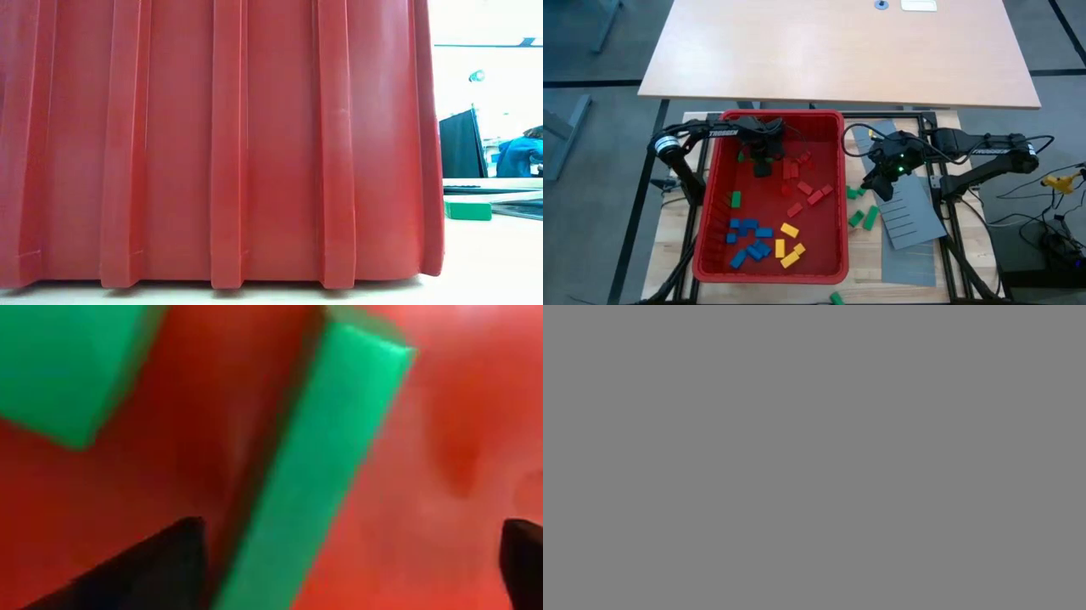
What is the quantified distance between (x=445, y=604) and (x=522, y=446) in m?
0.05

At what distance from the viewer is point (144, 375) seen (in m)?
0.12

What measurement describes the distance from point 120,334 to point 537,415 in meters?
0.09

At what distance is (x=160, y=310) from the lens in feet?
0.33

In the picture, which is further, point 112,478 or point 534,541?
point 112,478

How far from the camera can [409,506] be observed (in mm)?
127

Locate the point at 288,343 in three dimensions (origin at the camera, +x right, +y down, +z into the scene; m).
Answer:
(0.004, -0.025, 0.112)

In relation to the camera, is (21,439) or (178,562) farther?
(21,439)

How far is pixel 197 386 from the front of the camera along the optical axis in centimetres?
11.6

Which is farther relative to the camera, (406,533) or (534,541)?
(406,533)

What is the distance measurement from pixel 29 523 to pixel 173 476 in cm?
3.7

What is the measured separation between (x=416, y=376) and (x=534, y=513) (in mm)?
48

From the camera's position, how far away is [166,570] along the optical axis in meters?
0.08

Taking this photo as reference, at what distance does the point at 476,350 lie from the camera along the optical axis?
0.364ft

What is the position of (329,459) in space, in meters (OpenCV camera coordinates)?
(0.010, 0.000, 0.089)

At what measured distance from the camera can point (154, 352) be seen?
11.3 cm

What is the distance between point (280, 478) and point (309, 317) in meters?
0.04

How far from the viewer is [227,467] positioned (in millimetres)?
123

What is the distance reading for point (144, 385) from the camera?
0.12 meters

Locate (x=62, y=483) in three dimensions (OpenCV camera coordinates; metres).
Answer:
(-0.048, 0.006, 0.125)
